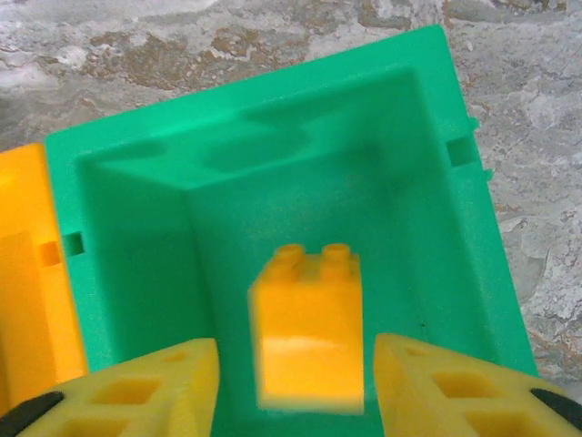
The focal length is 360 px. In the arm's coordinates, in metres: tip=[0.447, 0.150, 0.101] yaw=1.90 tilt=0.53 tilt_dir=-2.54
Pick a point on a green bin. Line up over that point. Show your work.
Green bin: at (274, 137)
Going straight down, the gripper lands at: (320, 304)
Error right in the picture ≈ -0.010 m
Error up in the picture ≈ 0.067 m
Picture right, in the arm's axes = (cos(yaw), sin(yaw)) = (cos(1.90), sin(1.90)) = (-0.323, 0.946)
Picture up, in the arm's axes = (-sin(yaw), cos(yaw)) = (-0.946, -0.323)
Move = error right · picture right + error up · picture up = -0.010 · (-0.323, 0.946) + 0.067 · (-0.946, -0.323) = (-0.060, -0.031) m
Target = tip + move = (0.447, 0.150) + (-0.060, -0.031) = (0.387, 0.119) m
Length of the move = √((-0.060)² + (-0.031)²) = 0.068 m
Lined up to begin with (within 0.02 m)? 0.068 ≥ 0.02, so no
